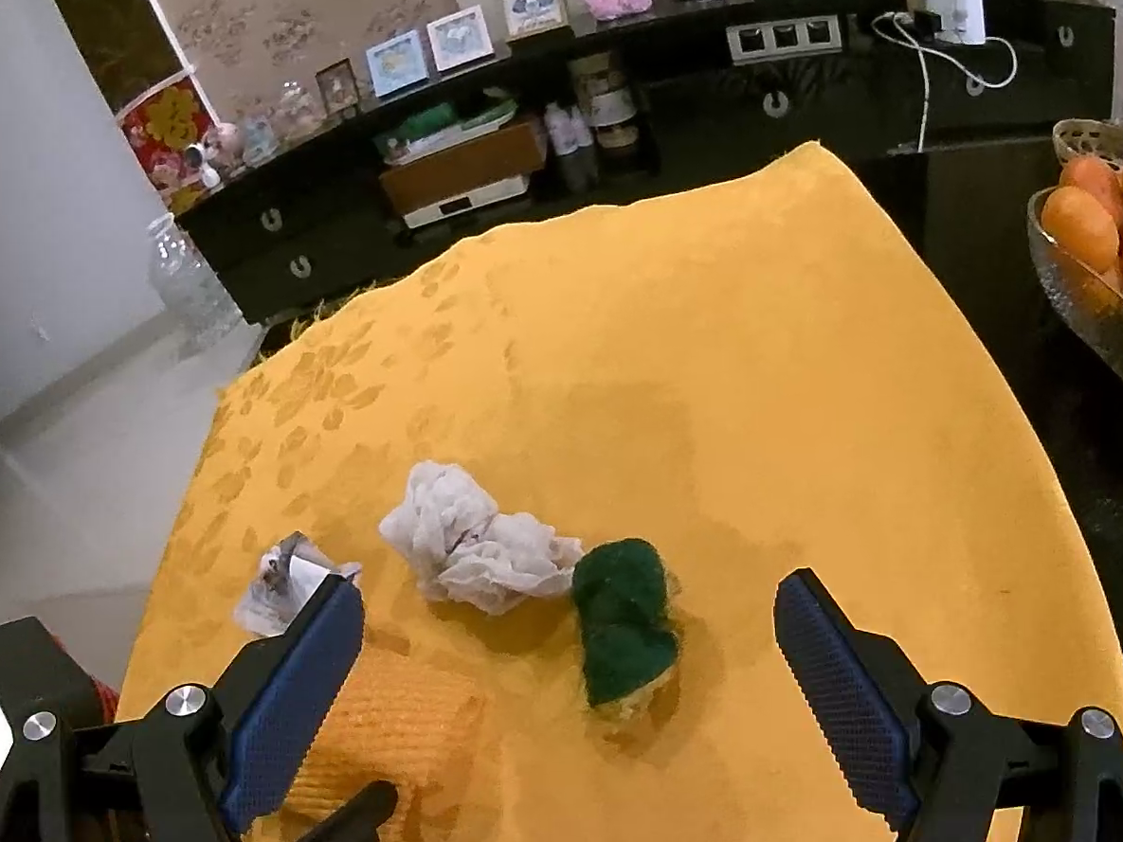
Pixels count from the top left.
> I'm curious how wide the dark green scrubber is.
In reality, the dark green scrubber is 33 millimeters wide.
> which is nearer, the yellow tablecloth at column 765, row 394 or the wadded white cloth
Between the wadded white cloth and the yellow tablecloth, the nearer to the camera turns out to be the wadded white cloth.
> Is the crumpled plastic wrapper or is the dark green scrubber the farther one from the camera?
Of the two, the crumpled plastic wrapper and the dark green scrubber, the farther is the crumpled plastic wrapper.
> What's the distance from my viewpoint to the black cabinet?
From where the picture was taken, the black cabinet is about 954 millimeters away.
